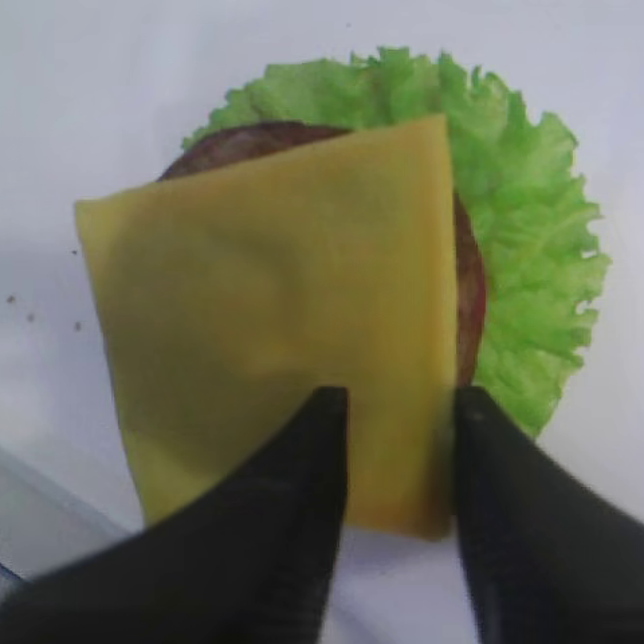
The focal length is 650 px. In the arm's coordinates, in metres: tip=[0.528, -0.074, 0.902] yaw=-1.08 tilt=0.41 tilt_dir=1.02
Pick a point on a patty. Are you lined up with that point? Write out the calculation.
Patty: pixel (220, 148)
Where the gripper would land: (399, 435)
Error right in the image ≈ -0.047 m
Error up in the image ≈ 0.059 m
Image right, in the arm's axes = (cos(yaw), sin(yaw)) = (cos(-1.08), sin(-1.08)) = (0.471, -0.882)
Image up, in the arm's axes = (-sin(yaw), cos(yaw)) = (0.882, 0.471)
Move = error right * image right + error up * image up = -0.047 * (0.471, -0.882) + 0.059 * (0.882, 0.471) = (0.030, 0.069) m
New position = tip + move = (0.528, -0.074) + (0.030, 0.069) = (0.558, -0.005) m
Length of the move = sqrt(0.030^2 + 0.069^2) = 0.075 m
Lined up (within 0.02 m)? 0.075 >= 0.02, so no
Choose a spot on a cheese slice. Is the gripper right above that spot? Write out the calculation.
Cheese slice: pixel (256, 282)
Where the gripper would land: (399, 435)
Error right in the image ≈ -0.029 m
Error up in the image ≈ 0.028 m
Image right, in the arm's axes = (cos(yaw), sin(yaw)) = (cos(-1.08), sin(-1.08)) = (0.471, -0.882)
Image up, in the arm's axes = (-sin(yaw), cos(yaw)) = (0.882, 0.471)
Move = error right * image right + error up * image up = -0.029 * (0.471, -0.882) + 0.028 * (0.882, 0.471) = (0.011, 0.039) m
New position = tip + move = (0.528, -0.074) + (0.011, 0.039) = (0.539, -0.035) m
Length of the move = sqrt(0.011^2 + 0.039^2) = 0.041 m
Lined up (within 0.02 m)? 0.041 >= 0.02, so no
